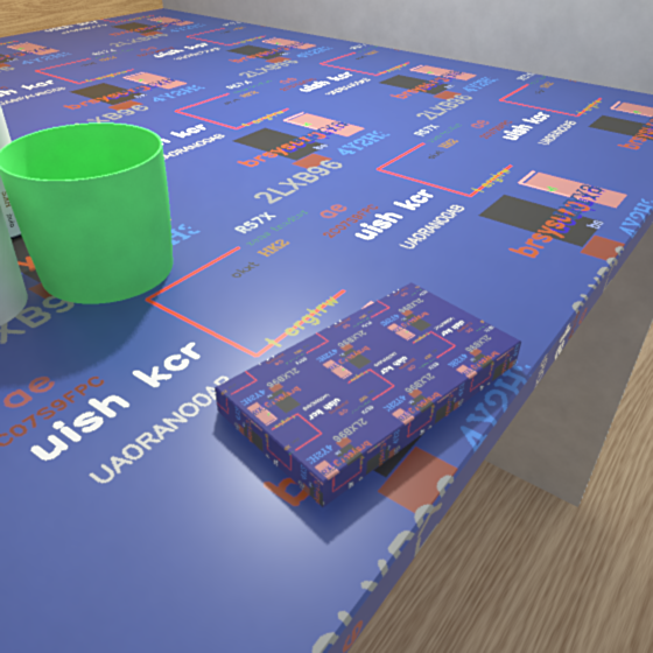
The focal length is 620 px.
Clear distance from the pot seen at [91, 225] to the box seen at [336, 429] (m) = 0.14
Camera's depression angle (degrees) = 36
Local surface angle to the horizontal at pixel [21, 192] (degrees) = 89
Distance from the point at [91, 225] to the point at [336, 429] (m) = 0.23
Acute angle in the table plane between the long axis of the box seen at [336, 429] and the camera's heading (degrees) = 47
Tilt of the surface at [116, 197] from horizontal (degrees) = 89
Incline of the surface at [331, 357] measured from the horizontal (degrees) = 0
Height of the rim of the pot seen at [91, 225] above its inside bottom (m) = 0.10
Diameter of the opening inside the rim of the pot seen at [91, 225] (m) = 0.11
